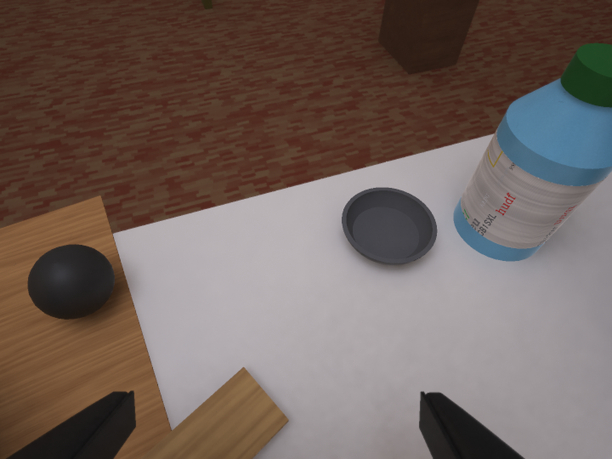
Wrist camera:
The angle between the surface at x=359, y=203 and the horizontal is 64 deg.
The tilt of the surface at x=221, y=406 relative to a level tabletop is 0 deg.
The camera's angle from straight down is 36 deg.
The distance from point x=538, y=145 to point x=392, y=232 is 9.9cm.
